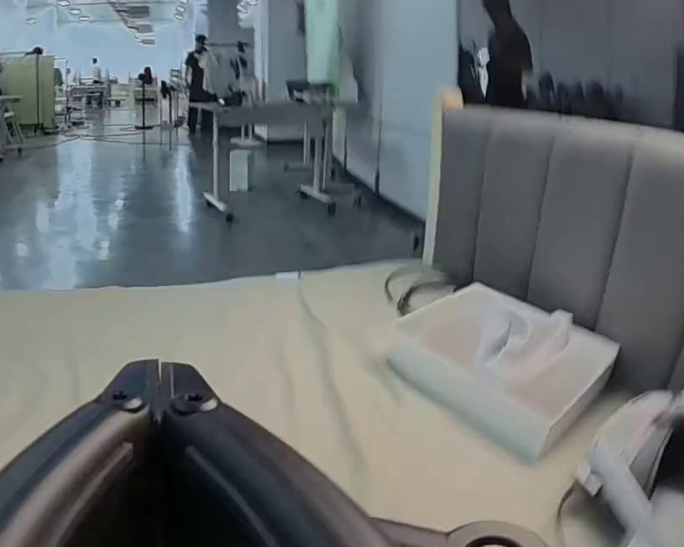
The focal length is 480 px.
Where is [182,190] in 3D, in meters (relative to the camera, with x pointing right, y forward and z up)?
(-1.239, 3.619, 0.645)

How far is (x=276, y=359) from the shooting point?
0.726m

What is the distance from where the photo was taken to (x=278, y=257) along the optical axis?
2.456m

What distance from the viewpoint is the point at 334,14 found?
362.4 cm

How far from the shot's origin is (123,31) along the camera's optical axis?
5.333 meters

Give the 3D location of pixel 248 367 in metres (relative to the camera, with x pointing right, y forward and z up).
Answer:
(-0.128, 0.699, -0.138)

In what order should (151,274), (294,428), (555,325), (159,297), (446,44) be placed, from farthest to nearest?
(446,44) > (151,274) > (159,297) > (555,325) > (294,428)

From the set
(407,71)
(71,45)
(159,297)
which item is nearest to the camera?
(159,297)

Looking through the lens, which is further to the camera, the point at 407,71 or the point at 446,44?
the point at 407,71

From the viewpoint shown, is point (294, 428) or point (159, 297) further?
point (159, 297)

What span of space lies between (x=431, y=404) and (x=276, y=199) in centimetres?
298.2

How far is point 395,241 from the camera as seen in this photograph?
8.996 feet

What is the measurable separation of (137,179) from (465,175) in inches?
139.41

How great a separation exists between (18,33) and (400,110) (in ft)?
17.376

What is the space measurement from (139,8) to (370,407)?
639.3 cm

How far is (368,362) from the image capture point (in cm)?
73.1

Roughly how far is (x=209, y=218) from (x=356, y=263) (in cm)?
111.8

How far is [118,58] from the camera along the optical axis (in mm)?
5446

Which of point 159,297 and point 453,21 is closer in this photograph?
point 159,297

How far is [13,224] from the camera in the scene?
101.60 inches

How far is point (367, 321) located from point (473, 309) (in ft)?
0.612

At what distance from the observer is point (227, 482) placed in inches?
3.01

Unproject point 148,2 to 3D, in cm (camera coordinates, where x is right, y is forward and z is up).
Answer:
(-235.4, 524.9, 353.2)
